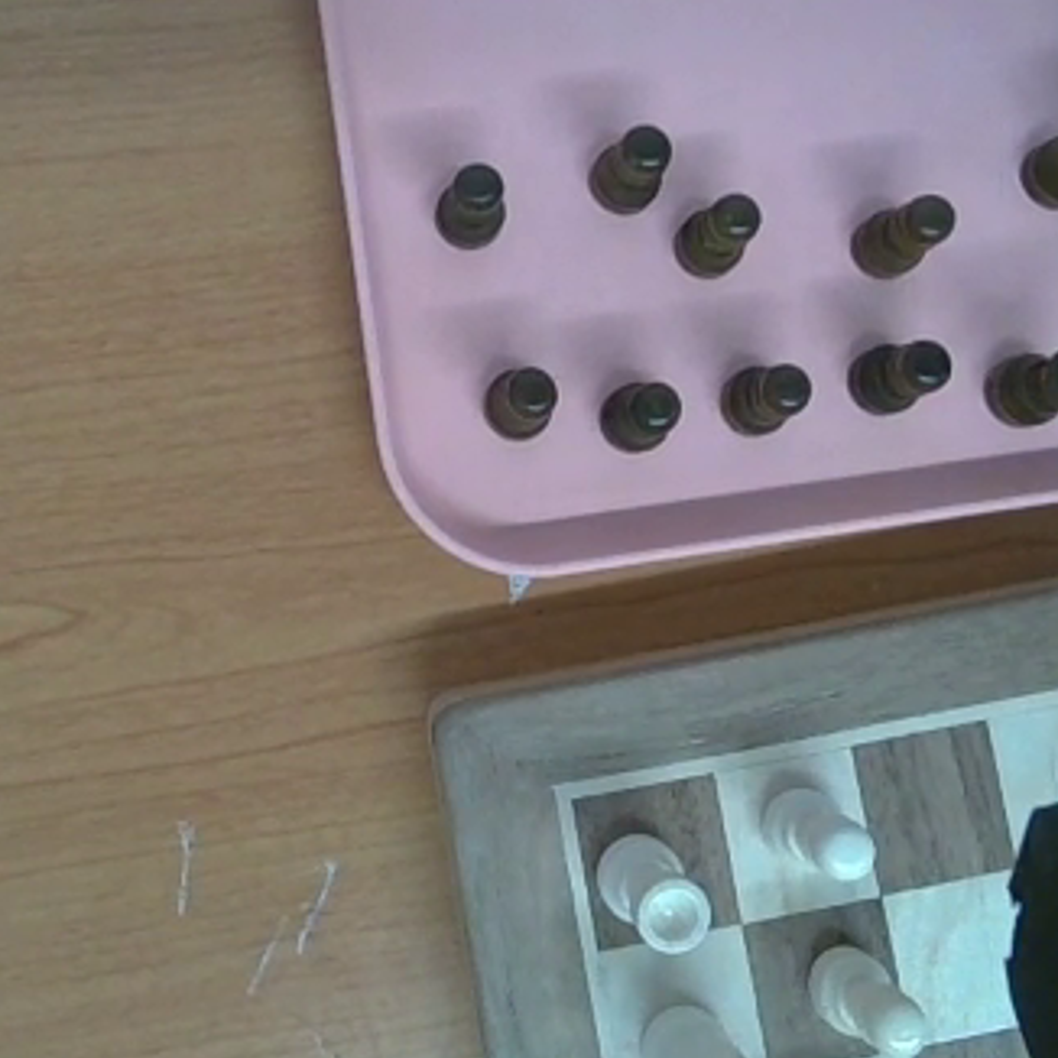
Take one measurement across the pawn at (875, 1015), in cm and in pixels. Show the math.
Real span ≈ 2.4 cm
Opposite edges: (819, 959), (913, 1053)
Span in pixels = √((913 - 819)² + (1053 - 959)²) = 133 px
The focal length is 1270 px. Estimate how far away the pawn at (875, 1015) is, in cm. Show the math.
Distance = focal length × real span / span in pixels = 1270 × 2.4 / 133 = 22.9 cm
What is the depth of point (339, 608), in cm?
28.0
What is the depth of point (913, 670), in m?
0.26
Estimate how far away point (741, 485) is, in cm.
28.8
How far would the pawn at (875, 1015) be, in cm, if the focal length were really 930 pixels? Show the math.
Distance = focal length × real span / span in pixels = 930 × 2.4 / 133 = 16.8 cm
